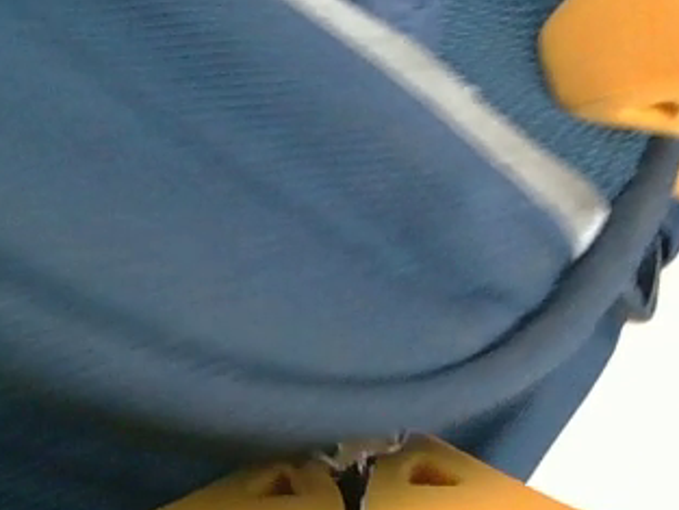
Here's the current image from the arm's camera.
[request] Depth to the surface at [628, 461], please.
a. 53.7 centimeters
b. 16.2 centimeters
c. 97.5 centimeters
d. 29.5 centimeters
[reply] d.
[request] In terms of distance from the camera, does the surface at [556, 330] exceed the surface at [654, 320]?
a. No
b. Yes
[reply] a.
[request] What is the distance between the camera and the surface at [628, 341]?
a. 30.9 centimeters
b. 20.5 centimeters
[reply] a.
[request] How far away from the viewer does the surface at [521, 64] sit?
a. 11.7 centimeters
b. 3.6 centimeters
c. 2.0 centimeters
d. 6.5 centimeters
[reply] a.
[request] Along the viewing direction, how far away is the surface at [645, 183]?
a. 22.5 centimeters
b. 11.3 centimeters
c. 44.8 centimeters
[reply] b.
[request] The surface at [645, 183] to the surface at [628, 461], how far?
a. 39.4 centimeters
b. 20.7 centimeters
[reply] b.
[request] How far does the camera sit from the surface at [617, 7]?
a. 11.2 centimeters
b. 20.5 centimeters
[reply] a.
